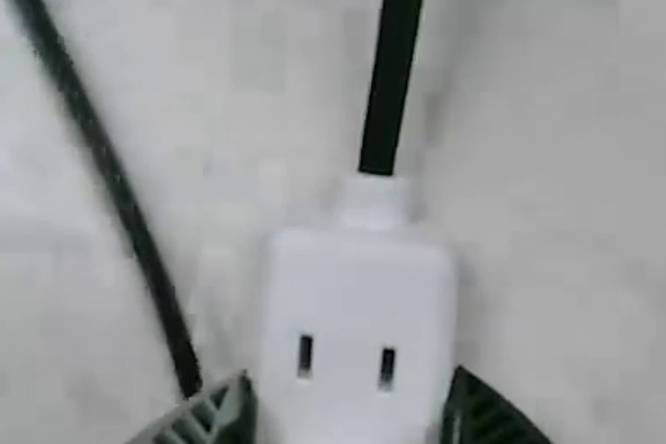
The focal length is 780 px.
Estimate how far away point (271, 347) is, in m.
0.123
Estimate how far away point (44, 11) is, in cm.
13.3
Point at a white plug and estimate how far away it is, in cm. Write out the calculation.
Position in the image: (354, 366)
Edges: (259, 421), (437, 432)
Apparent span = √((437 - 259)² + (432 - 421)²) = 178 px
Actual span ≈ 2.7 cm
Depth = focal length × actual span / apparent span = 780 × 2.7 / 178 = 11.8 cm
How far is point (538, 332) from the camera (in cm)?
13.8
